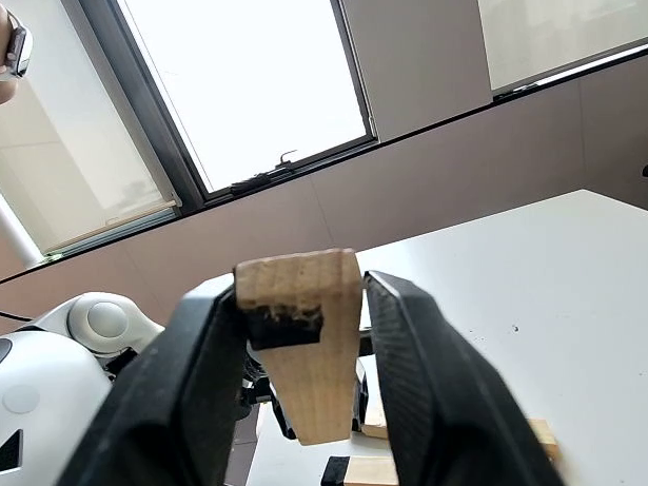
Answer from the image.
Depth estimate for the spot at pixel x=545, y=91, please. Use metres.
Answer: 1.300 m
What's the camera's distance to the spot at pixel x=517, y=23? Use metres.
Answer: 1.343 m
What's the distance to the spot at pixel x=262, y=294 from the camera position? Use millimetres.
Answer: 83 mm
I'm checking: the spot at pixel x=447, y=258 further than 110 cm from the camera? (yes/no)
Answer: no
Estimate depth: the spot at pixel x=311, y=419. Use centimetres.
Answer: 14.1 cm
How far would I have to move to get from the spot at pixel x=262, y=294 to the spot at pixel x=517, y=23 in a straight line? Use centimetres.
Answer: 173.2 cm
